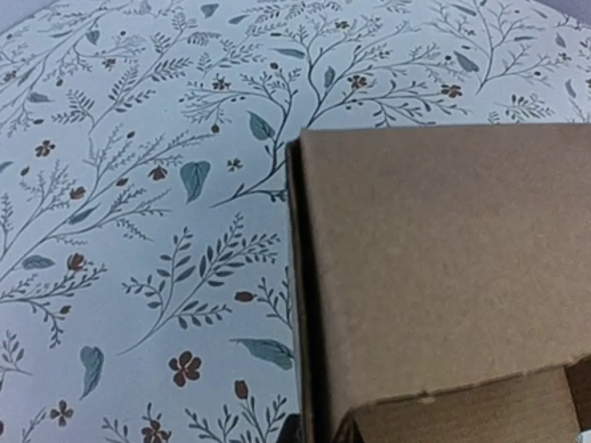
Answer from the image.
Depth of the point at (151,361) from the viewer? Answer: Around 21.0 centimeters
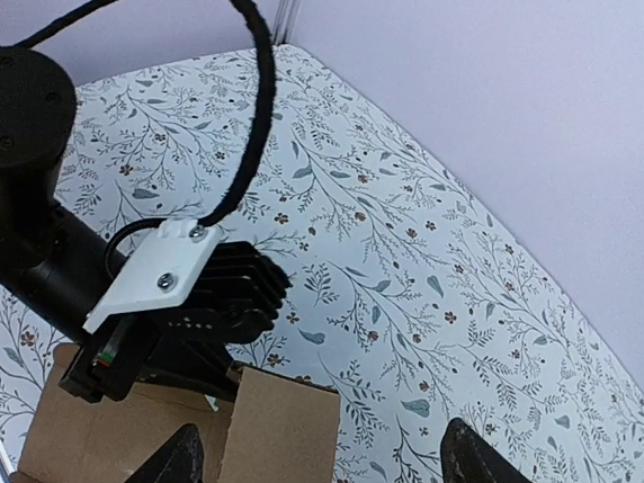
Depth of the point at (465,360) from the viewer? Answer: Around 41.0 centimeters
